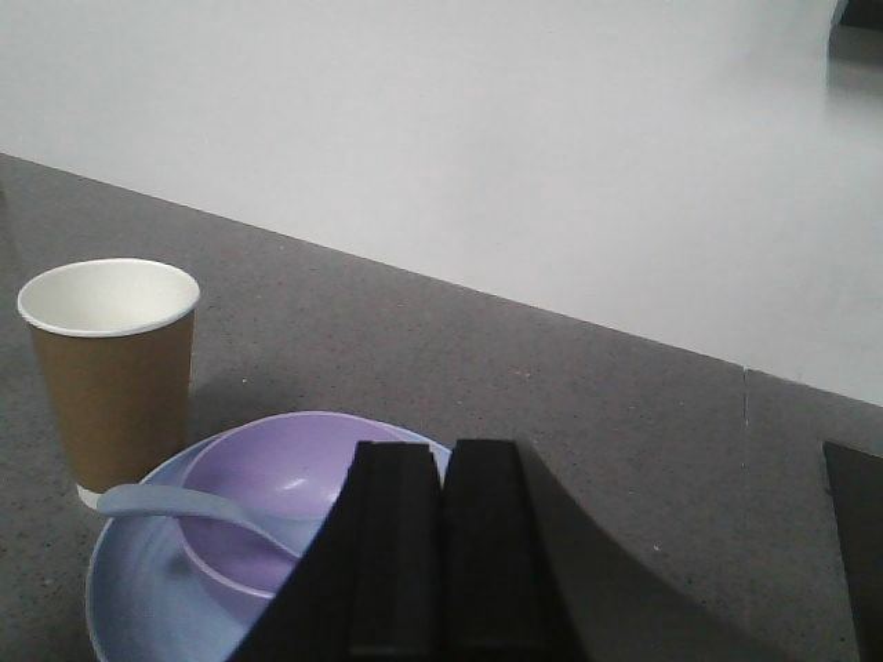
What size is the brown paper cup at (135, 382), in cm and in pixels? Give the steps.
Real size ≈ 12.4 cm
Edges: (97, 261), (160, 462)
Size in the image = √((160 - 97)² + (462 - 261)²) = 211 px
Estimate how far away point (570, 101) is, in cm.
63.8
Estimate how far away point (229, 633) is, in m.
0.33
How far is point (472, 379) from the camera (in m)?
0.58
